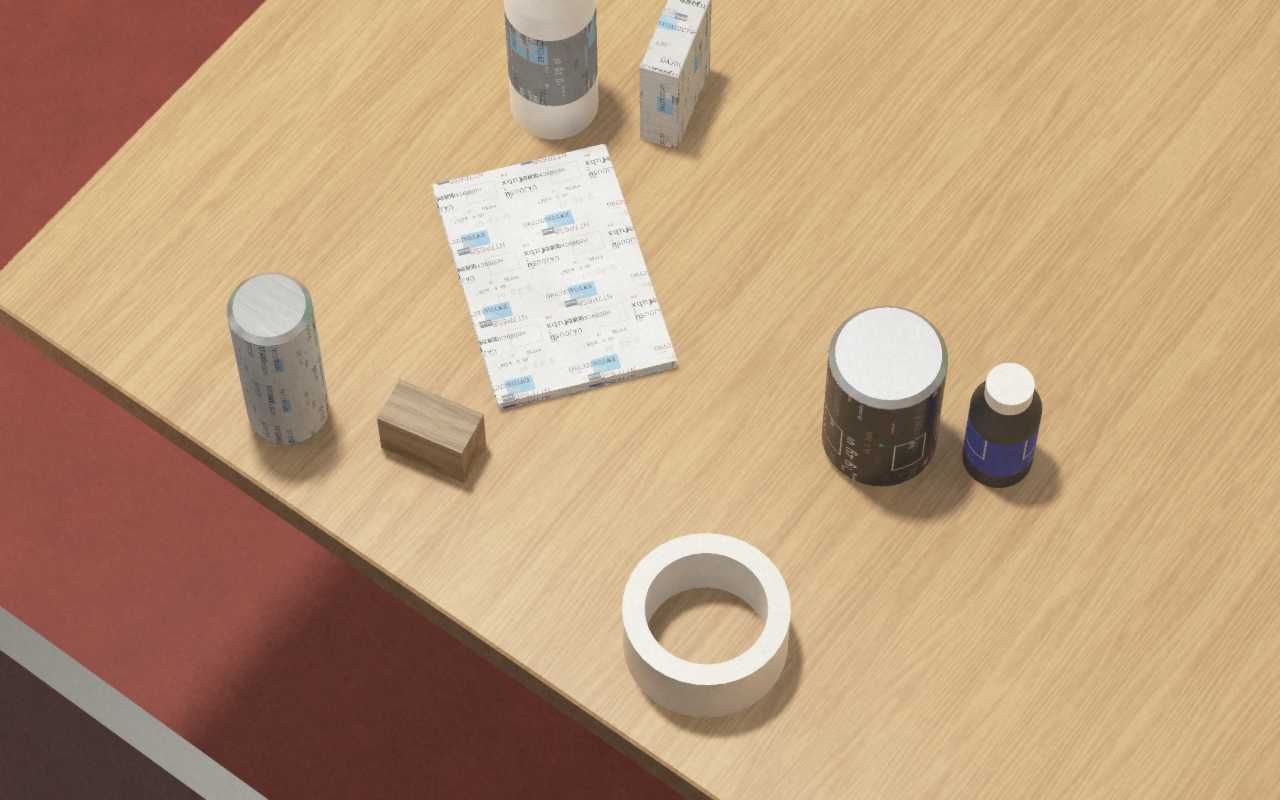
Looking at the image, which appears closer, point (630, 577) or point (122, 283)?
point (630, 577)

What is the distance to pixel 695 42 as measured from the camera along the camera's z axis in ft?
7.62

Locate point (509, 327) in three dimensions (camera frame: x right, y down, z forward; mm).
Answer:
(-85, -47, 2294)

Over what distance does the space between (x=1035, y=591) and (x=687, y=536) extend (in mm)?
225

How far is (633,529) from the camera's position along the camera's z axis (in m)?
2.23

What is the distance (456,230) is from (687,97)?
7.07 inches

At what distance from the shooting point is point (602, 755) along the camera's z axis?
9.550ft

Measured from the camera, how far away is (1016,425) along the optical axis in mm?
2184

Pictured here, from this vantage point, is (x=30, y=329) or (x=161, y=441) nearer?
(x=30, y=329)

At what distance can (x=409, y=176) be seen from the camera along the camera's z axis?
7.756 feet

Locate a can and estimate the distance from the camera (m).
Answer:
(883,395), 2.153 m

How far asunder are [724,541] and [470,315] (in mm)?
256

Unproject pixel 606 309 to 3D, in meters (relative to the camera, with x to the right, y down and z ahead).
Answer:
(-0.022, -0.059, 2.301)

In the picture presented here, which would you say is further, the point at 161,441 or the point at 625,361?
the point at 161,441

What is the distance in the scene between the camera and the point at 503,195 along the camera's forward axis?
234.5cm

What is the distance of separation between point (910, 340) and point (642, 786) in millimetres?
824

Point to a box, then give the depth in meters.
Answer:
[674, 70], 2.302 meters

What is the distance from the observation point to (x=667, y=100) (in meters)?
2.33

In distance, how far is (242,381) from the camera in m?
2.21
